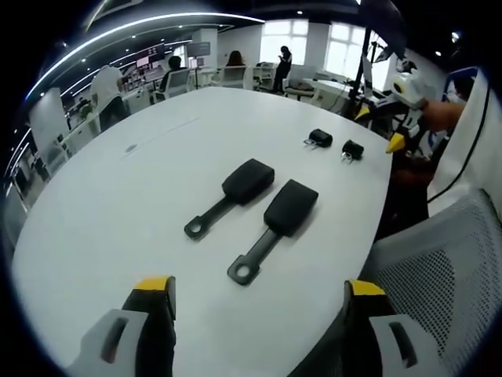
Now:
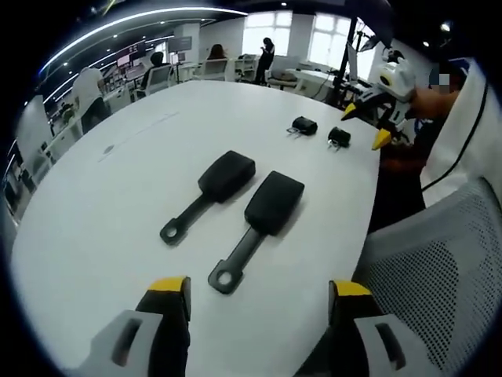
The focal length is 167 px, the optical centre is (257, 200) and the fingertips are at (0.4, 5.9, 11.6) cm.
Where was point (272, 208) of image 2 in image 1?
[289, 214]
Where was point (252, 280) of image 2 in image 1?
[267, 275]
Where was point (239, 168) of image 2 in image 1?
[260, 175]
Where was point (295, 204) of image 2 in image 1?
[310, 210]
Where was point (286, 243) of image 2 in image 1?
[301, 244]
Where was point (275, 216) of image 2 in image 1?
[290, 220]
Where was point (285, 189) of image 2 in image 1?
[301, 197]
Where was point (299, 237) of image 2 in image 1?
[312, 240]
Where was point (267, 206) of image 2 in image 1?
[284, 212]
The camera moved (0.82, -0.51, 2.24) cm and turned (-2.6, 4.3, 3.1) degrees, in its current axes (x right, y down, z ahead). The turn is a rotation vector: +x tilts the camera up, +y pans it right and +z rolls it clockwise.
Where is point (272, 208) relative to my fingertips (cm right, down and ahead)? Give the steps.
Match in image 1: (289, 214)
Lens distortion: small
Without the rotation = (289, 214) rotated by (2.6, -4.3, -3.1) degrees = (277, 205)
Shift in x = 277 − 272 = 5 px, too small to triangulate
Estimated depth ≈ 18.6 cm
Right of the camera = (x − centre x) × depth / focal length = (272 − 257) × 18.6 / 167 = 1.7 cm
Down from the camera = (y − centre y) × depth / focal length = (208 − 200) × 18.6 / 167 = 0.9 cm
Offset = (right, down, depth) − fingertips = (1.7, 0.9, 18.6) − (0.4, 5.9, 11.6) = (1.3, -5.0, 7.0) cm
Would closing now pinch that exact spot? no
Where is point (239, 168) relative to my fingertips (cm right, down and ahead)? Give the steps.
Match in image 1: (260, 175)
Lens distortion: small
Without the rotation = (260, 175) rotated by (2.6, -4.3, -3.1) degrees = (246, 167)
Shift in x = 246 − 239 = 7 px, too small to triangulate
Estimated depth ≈ 21.6 cm
Right of the camera ≈ -2.3 cm
Down from the camera ≈ -4.3 cm
Offset = (right, down, depth) − fingertips = (-2.3, -4.3, 21.6) − (0.4, 5.9, 11.6) = (-2.7, -10.2, 10.0) cm
Would closing now pinch that exact spot? no
